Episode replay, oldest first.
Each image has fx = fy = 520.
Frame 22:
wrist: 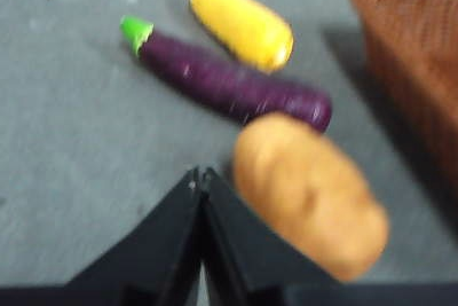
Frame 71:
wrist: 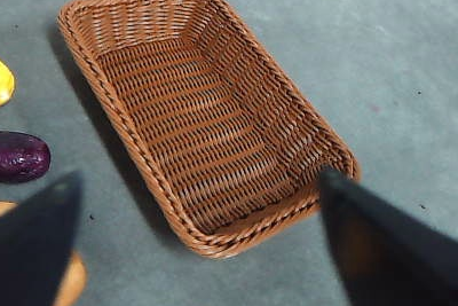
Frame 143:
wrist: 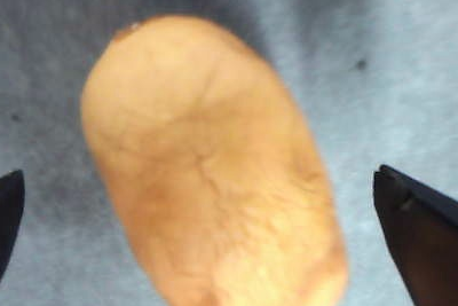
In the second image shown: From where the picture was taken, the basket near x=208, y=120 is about 543 millimetres away.
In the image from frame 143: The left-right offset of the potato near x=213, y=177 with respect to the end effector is 3 millimetres to the right.
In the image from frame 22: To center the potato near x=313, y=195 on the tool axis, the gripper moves 52 millimetres to the right and 64 millimetres down.
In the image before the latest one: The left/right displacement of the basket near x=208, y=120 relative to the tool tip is 8 millimetres to the right.
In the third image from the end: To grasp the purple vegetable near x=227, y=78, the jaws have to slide right.
